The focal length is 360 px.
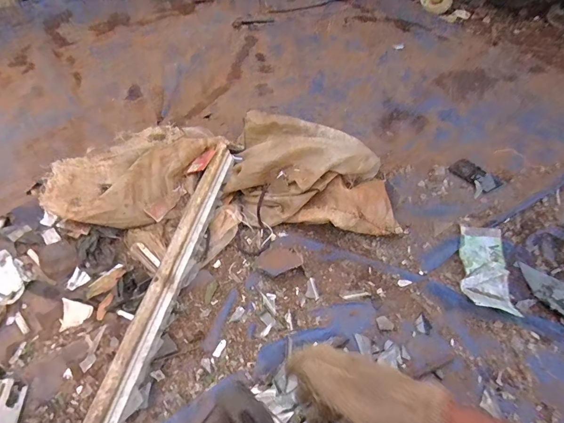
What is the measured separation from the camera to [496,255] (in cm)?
63.6

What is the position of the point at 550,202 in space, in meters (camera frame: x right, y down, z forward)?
(0.522, -0.017, 0.697)

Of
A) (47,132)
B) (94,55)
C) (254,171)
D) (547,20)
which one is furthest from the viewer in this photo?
(94,55)

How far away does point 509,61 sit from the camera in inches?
38.16

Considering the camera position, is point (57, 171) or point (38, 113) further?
point (38, 113)

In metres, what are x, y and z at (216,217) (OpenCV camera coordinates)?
(-0.134, 0.013, 0.729)

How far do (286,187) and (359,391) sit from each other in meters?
0.417

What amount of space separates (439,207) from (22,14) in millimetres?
1571

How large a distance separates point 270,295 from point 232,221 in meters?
0.171

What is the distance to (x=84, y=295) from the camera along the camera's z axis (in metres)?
0.641

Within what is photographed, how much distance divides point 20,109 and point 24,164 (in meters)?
0.284

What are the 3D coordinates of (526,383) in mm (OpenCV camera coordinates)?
(350, 246, 513)

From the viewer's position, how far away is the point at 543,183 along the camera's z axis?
29.41 inches

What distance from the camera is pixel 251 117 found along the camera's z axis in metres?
0.809

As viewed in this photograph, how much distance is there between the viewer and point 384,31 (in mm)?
1134

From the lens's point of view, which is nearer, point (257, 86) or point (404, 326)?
point (404, 326)

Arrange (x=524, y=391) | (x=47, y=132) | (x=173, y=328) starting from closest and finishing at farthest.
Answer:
1. (x=524, y=391)
2. (x=173, y=328)
3. (x=47, y=132)

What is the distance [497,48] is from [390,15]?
0.351 meters

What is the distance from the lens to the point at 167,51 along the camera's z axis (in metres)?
1.184

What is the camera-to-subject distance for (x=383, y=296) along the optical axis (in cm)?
61.0

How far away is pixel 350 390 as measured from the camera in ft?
1.070

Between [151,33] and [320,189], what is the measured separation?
3.231ft
